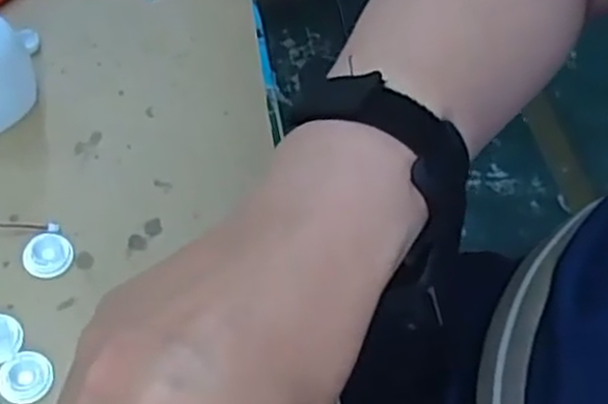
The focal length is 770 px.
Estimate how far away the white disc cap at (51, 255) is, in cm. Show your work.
Opposite edges: (21, 255), (75, 255)
True size ≈ 2.5 cm
Size in the image = 75 - 21 = 54 px
Distance = focal length * true size / size in the image = 770 * 2.5 / 54 = 35.6 cm
